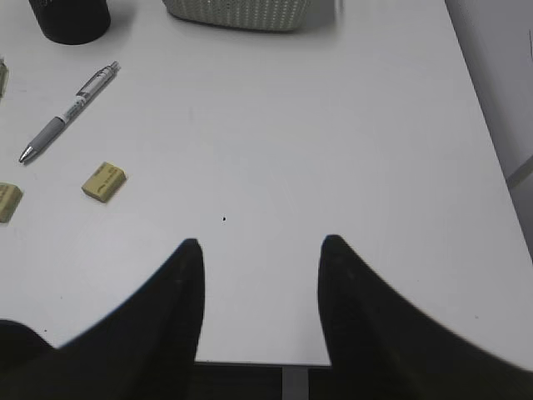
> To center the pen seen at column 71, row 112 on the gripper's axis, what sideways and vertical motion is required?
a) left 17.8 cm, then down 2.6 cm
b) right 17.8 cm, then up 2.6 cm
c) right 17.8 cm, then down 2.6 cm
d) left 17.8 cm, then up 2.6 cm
a
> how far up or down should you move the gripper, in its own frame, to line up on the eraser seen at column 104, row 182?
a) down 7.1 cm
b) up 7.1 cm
a
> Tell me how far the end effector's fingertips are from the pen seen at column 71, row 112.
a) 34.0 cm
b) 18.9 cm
a
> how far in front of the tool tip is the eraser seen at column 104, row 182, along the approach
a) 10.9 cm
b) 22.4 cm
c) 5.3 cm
b
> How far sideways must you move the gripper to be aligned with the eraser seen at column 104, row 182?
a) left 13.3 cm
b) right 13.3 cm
a
